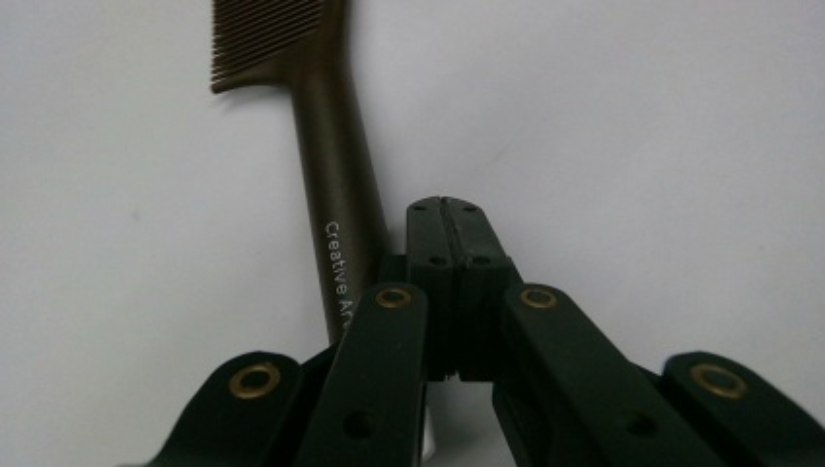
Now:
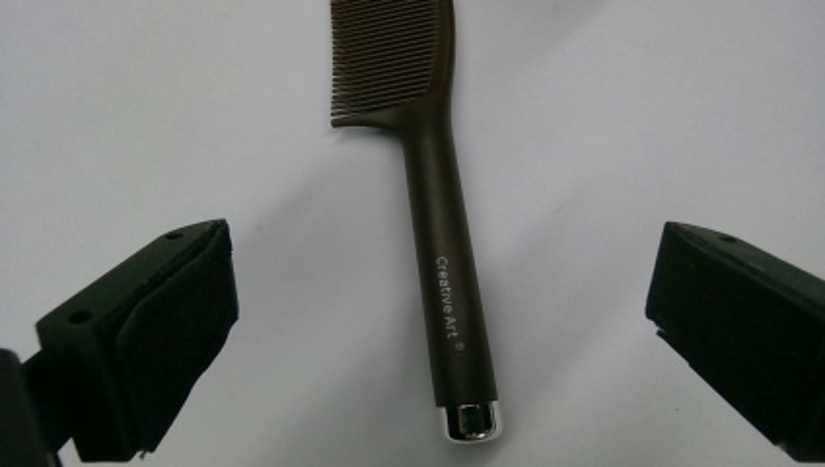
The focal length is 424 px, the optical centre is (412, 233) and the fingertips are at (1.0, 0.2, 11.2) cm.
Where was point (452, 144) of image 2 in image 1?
[350, 88]
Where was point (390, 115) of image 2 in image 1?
[273, 65]
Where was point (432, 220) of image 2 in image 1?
[323, 178]
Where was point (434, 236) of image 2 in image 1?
[328, 196]
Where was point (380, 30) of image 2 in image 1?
out of view
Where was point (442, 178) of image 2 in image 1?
[335, 126]
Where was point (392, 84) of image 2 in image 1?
[276, 31]
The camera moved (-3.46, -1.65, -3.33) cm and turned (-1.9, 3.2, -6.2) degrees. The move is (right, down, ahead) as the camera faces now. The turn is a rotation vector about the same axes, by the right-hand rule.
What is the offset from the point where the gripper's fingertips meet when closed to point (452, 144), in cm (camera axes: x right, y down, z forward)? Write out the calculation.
In image 1: (350, 88)
Lens distortion: small
With the camera's turn undone = (350, 88) rotated by (1.9, -3.2, 6.2) degrees = (342, 63)
Shift in x = 342 − 452 = -110 px
Pixels from centre = 342 − 412 = -70 px
Depth = (focal length × move right − pixels from centre × move ahead) ÷ shift = (424 × (-3.46) − (-70) × (-3.33)) ÷ (-110) = (-1467.04 − 233.1) ÷ (-110) = -1700.14 ÷ (-110) = 15.5 cm
Right of the camera = (x − centre x) × depth ÷ focal length = (452 − 412) × 15.5 ÷ 424 = 1.5 cm
Down from the camera = (y − centre y) × depth ÷ focal length = (144 − 233) × 15.5 ÷ 424 = -3.3 cm
Offset = (right, down, depth) − fingertips = (1.5, -3.3, 15.5) − (1.0, 0.2, 11.2) = (0.5, -3.5, 4.3) cm
Between the fingers? no
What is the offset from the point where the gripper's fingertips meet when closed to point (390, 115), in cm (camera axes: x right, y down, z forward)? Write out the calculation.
In image 1: (273, 65)
Lens distortion: small
With the camera's turn undone = (273, 65) rotated by (1.9, -3.2, 6.2) degrees = (265, 29)
Shift in x = 265 − 390 = -125 px
Pixels from centre = 265 − 412 = -147 px
Depth = (focal length × move right − pixels from centre × move ahead) ÷ shift = (424 × (-3.46) − (-147) × (-3.33)) ÷ (-125) = (-1467.04 − 489.51) ÷ (-125) = -1956.55 ÷ (-125) = 15.7 cm
Right of the camera = (x − centre x) × depth ÷ focal length = (390 − 412) × 15.7 ÷ 424 = -0.8 cm
Down from the camera = (y − centre y) × depth ÷ focal length = (115 − 233) × 15.7 ÷ 424 = -4.4 cm
Offset = (right, down, depth) − fingertips = (-0.8, -4.4, 15.7) − (1.0, 0.2, 11.2) = (-1.8, -4.6, 4.5) cm
Between the fingers? no
